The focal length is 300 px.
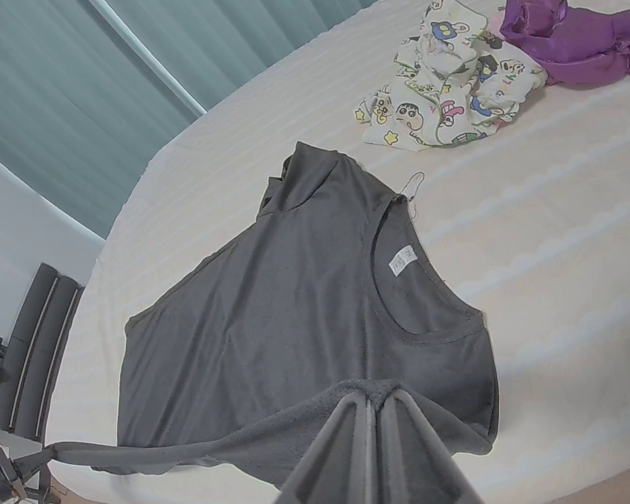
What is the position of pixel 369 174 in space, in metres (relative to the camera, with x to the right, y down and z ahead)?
(0.071, -0.104, 0.389)

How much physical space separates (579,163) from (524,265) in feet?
0.452

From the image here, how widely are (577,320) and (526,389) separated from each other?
68 mm

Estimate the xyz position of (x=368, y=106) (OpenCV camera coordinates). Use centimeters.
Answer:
(8.1, -23.2, 44.2)

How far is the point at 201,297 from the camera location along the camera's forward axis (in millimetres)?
478

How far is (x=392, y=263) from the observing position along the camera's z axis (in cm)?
31.0

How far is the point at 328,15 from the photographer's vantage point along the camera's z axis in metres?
1.255

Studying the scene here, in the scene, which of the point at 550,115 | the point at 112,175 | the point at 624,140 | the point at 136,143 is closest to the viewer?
the point at 624,140

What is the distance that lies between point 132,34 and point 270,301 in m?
1.736

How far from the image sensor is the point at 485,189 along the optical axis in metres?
0.288

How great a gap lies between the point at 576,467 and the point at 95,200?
2.769 meters

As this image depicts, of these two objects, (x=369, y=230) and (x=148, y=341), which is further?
(x=148, y=341)

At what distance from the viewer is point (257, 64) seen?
1.446 meters

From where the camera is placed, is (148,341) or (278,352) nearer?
(278,352)

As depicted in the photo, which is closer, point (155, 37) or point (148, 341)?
point (148, 341)

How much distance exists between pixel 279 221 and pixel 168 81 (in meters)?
1.559

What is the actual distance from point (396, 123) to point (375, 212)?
14.8 cm

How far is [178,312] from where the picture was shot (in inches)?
19.70

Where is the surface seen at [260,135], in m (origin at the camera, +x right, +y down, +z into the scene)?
(-0.142, -0.288, 0.728)

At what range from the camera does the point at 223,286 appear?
45.3 centimetres

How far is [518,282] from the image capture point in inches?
8.77

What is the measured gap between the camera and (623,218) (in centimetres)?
18.0

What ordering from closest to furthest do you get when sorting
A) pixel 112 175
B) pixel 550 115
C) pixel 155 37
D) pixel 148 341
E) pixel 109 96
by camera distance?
pixel 550 115 < pixel 148 341 < pixel 155 37 < pixel 109 96 < pixel 112 175
